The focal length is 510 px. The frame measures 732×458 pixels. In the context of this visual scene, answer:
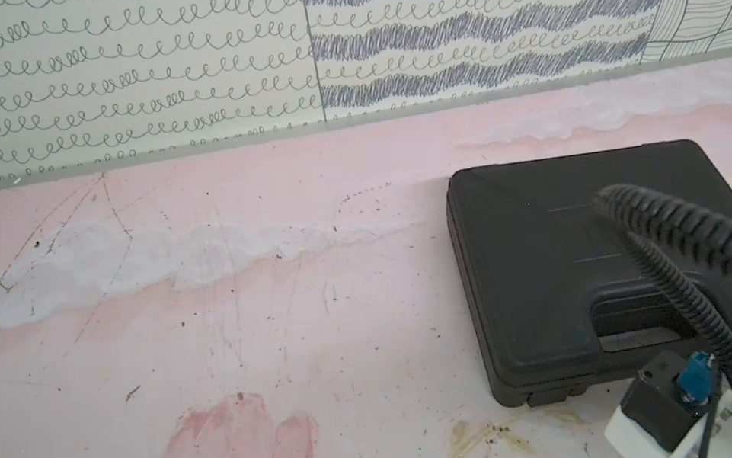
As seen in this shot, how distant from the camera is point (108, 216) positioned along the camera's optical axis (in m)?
0.533

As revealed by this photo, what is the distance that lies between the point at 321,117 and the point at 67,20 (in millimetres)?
245

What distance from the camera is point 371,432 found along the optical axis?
1.189 feet

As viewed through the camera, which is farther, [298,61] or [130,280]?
[298,61]

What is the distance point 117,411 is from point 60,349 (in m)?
0.081

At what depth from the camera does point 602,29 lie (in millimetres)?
608

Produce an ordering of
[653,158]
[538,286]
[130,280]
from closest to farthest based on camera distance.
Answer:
[538,286]
[653,158]
[130,280]

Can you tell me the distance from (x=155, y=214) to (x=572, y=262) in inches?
15.38

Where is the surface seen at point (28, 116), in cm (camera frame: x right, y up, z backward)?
(-32.9, 10.0, -56.9)

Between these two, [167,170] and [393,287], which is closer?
[393,287]

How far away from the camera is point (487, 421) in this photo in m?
0.357

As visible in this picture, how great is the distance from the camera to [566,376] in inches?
12.70

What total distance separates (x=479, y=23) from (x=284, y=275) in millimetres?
337

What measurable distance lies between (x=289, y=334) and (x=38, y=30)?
345 mm

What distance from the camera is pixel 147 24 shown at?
52.5 cm

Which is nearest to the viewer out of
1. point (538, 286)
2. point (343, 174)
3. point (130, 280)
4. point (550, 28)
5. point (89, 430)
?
point (538, 286)

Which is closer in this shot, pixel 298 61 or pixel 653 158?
pixel 653 158

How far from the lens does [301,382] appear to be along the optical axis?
1.298ft

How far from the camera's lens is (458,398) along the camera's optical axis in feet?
1.218

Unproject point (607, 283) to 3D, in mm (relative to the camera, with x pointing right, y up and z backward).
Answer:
(173, -36, -344)

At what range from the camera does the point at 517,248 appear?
1.229 ft

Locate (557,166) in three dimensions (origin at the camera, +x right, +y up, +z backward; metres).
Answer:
(0.164, 0.049, -0.425)
